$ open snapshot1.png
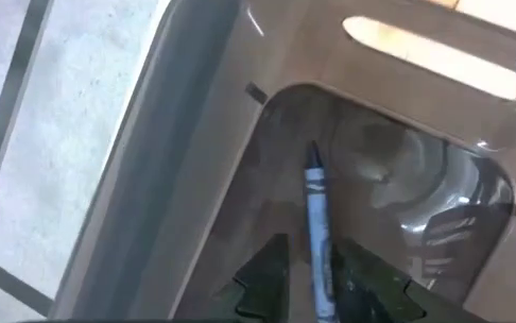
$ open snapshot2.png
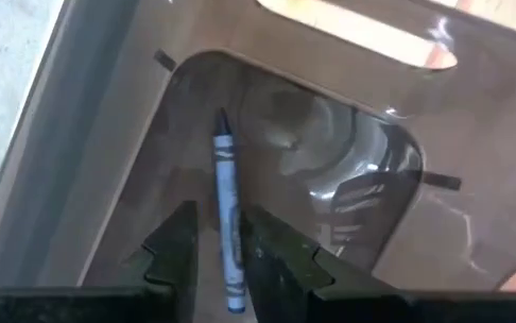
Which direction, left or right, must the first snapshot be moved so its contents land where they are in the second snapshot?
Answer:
left
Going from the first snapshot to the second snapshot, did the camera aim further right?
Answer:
yes
